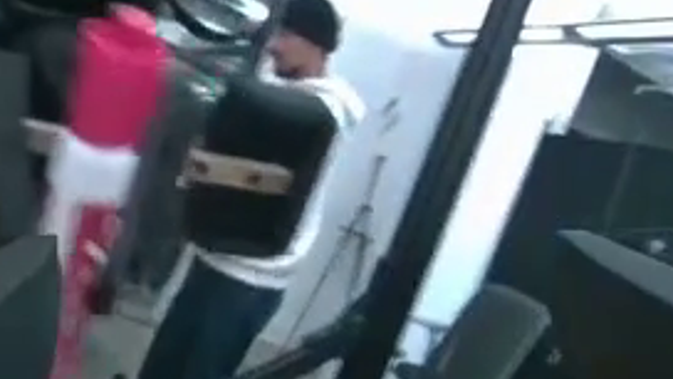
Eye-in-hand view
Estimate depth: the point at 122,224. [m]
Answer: 0.19
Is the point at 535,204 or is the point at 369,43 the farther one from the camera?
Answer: point at 369,43
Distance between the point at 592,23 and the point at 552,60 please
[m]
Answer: 0.37
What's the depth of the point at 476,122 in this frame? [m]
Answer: 0.76
